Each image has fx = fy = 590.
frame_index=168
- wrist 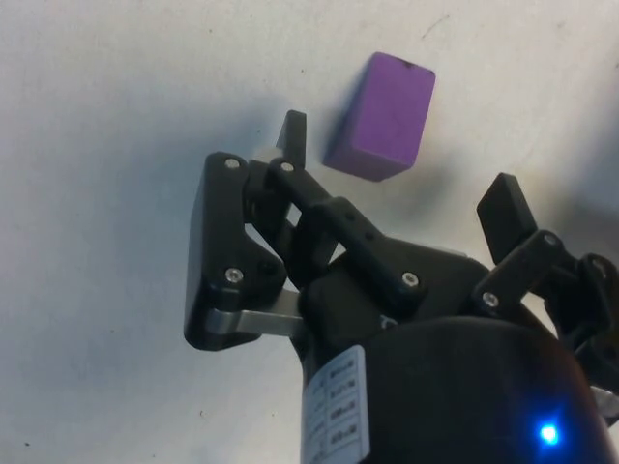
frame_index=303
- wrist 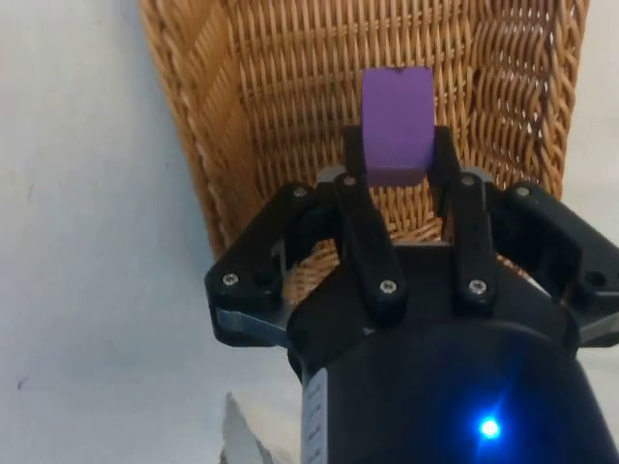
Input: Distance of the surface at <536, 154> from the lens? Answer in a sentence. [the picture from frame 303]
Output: The surface at <536, 154> sits about 306 millimeters away.
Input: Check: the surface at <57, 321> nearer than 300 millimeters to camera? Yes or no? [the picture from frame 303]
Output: no
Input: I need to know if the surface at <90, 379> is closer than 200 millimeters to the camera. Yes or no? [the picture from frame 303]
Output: no
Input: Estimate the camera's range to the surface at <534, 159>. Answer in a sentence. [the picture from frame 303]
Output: That's 308 millimeters.
